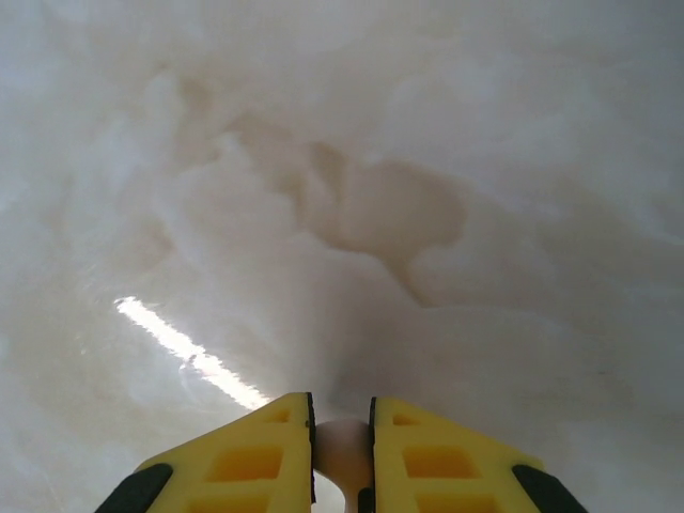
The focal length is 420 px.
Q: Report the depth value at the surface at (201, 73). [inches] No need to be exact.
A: 4 inches
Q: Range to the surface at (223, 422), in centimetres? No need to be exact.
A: 11 centimetres
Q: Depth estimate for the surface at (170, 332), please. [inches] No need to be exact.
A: 4 inches
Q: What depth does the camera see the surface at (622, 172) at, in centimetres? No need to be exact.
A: 9 centimetres
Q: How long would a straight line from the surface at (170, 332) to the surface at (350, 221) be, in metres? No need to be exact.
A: 0.06 metres
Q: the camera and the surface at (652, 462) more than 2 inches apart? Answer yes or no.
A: yes
